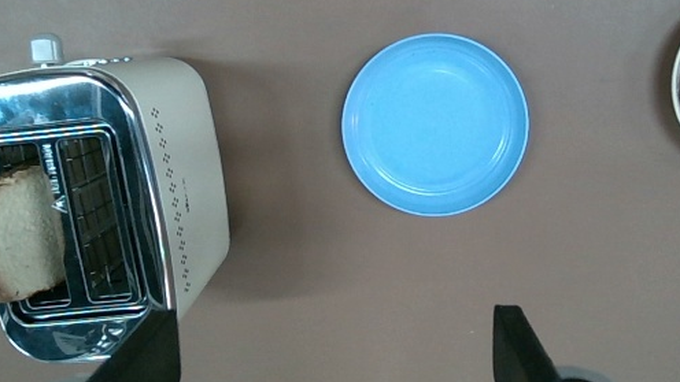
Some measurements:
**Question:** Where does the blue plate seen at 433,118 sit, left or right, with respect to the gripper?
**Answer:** Should be right.

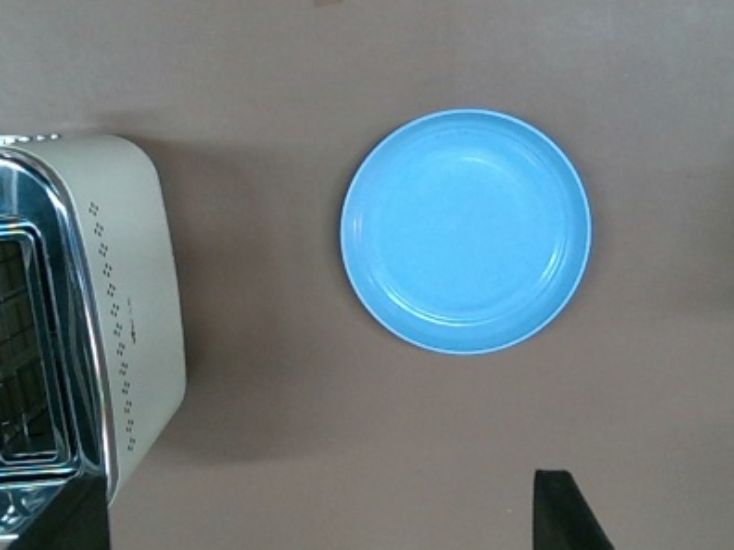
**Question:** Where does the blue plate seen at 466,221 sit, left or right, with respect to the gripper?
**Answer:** Should be right.

